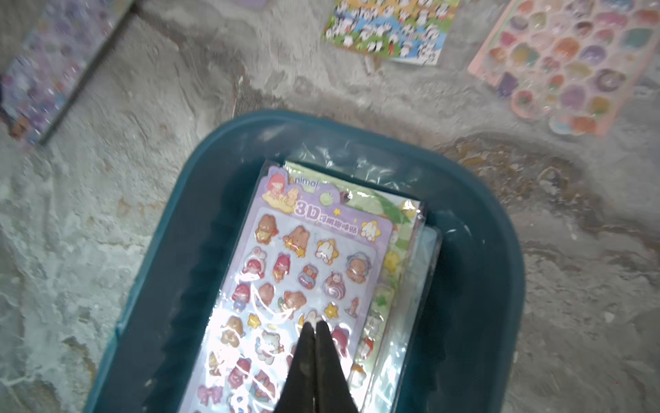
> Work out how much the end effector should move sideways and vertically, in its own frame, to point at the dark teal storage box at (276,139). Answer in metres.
left 0.026 metres, up 0.057 metres
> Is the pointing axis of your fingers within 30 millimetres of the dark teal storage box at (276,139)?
no
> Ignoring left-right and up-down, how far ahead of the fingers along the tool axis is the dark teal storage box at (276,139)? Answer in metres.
0.080 metres
